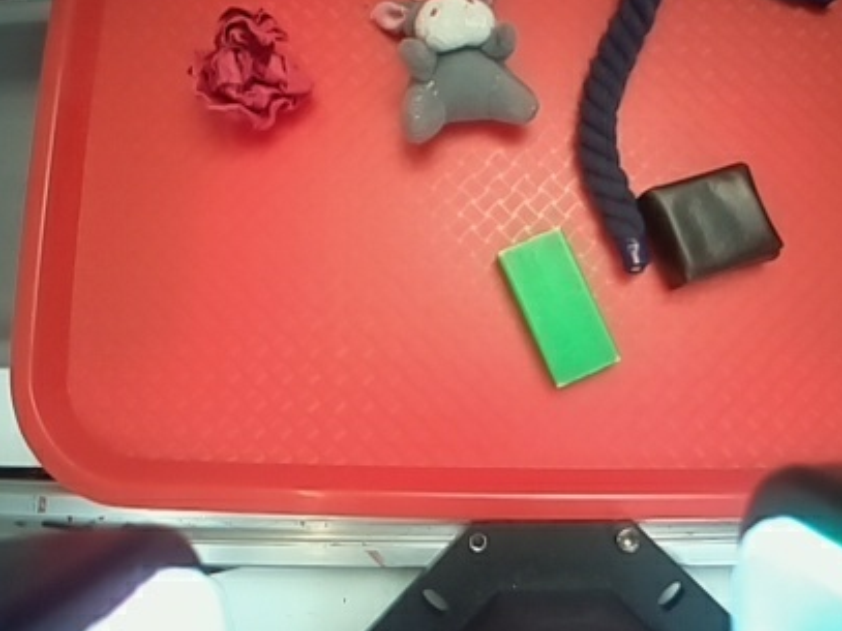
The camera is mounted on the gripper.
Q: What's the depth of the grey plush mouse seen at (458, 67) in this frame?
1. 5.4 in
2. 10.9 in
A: 2
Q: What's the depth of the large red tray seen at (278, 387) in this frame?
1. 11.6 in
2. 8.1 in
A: 1
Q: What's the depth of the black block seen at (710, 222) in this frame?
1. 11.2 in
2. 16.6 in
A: 1
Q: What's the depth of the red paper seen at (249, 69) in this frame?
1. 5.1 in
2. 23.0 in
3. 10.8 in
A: 3
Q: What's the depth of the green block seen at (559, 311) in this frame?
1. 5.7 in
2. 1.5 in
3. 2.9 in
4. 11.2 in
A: 4
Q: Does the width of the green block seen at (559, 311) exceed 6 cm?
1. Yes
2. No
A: 2
